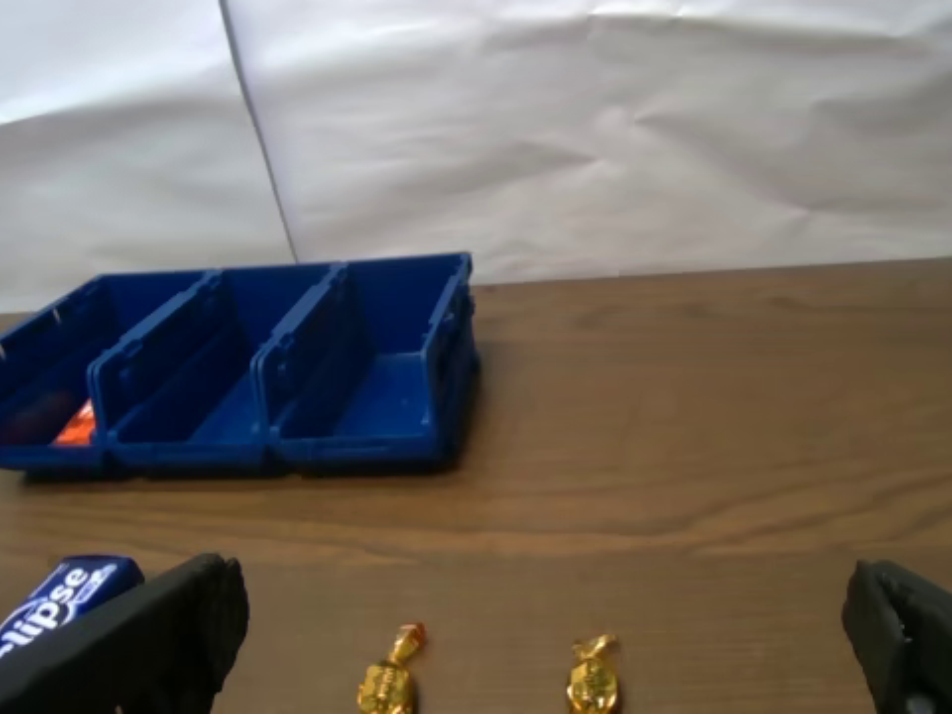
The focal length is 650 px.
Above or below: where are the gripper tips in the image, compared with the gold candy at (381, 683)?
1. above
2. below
1.
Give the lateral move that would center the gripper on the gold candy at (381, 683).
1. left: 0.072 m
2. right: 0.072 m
1.
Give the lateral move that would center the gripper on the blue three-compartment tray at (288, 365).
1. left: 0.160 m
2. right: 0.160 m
1.
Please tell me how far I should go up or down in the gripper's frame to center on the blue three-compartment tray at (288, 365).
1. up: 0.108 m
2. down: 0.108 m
2.
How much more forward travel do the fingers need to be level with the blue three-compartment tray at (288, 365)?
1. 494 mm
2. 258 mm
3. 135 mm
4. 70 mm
2.
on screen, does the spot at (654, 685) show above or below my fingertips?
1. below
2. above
1.
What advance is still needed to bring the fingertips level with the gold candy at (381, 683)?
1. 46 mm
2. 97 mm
2.
